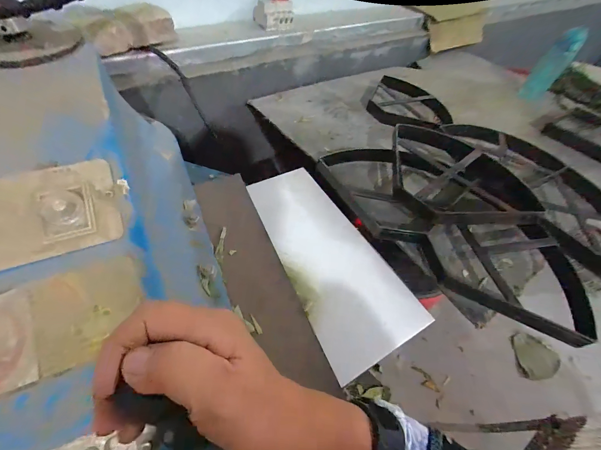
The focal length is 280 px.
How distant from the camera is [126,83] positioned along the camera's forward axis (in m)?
0.653

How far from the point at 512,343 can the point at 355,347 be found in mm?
1177

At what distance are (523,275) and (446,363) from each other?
89.2cm

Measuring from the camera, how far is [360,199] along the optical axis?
568 millimetres

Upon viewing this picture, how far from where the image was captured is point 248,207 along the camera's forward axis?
1.576 feet

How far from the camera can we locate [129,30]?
2.102 feet

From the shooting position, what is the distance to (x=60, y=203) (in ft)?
0.903

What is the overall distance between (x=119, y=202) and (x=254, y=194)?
29.0 centimetres

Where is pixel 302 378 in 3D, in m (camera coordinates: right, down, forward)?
(0.002, 0.184, 0.341)

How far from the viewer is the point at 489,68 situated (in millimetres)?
1128

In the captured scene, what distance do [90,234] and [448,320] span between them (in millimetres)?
1421

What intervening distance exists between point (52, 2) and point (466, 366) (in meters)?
1.560

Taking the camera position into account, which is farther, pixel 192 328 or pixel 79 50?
pixel 79 50

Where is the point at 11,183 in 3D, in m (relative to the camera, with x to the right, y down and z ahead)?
(-0.281, -0.040, 0.275)

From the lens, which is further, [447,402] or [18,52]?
[447,402]

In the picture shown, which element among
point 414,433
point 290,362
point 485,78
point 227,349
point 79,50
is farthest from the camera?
point 485,78

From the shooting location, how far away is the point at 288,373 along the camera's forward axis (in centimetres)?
35.0

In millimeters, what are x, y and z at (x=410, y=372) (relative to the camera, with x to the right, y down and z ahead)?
(482, 647, 1249)

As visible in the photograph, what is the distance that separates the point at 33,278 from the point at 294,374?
0.940 feet

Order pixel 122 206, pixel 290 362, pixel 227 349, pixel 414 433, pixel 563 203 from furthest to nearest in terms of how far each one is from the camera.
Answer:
pixel 563 203 → pixel 290 362 → pixel 122 206 → pixel 414 433 → pixel 227 349

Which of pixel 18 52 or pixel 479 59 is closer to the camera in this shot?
pixel 18 52

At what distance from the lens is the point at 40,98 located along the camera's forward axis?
338 mm

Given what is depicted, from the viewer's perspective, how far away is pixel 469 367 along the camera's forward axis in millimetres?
1187
